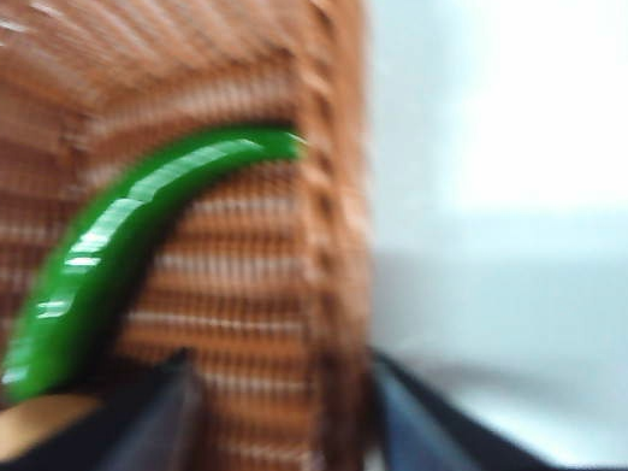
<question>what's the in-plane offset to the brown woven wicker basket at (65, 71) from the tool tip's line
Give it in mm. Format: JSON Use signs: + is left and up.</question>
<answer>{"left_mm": 95, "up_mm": 61}</answer>
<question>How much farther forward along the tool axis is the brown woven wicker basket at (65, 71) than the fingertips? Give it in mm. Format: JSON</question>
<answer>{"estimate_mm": 142}</answer>
